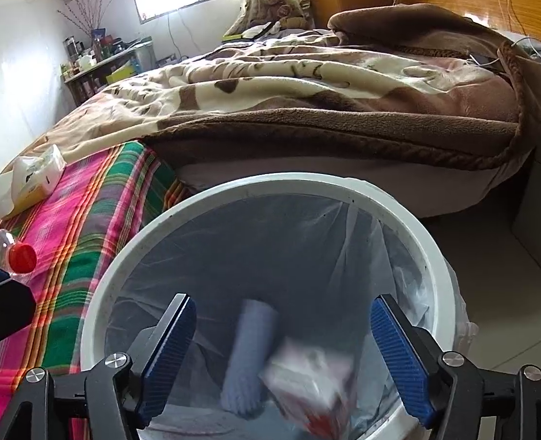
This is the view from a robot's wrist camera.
* **the grey-blue roll at (251, 359) vs the white trash bin at (385, 202) nearer camera:** the white trash bin
* **estimated 3D distance, the grey-blue roll at (251, 359) to the white trash bin at (385, 202):** 0.176 metres
* **measured depth of the tissue pack at (29, 183):** 0.351 metres
* **the red cap at (23, 258) range from camera:** 0.213 metres
* **the spot at (146, 54) z-depth:** 2.098 metres
* **the spot at (521, 299) or the spot at (163, 360) in front:** the spot at (163, 360)
* **the red cap at (23, 258) → the tissue pack at (29, 183) length:** 0.215 metres
* **d(the spot at (169, 77), the spot at (521, 299)):** 1.453 metres
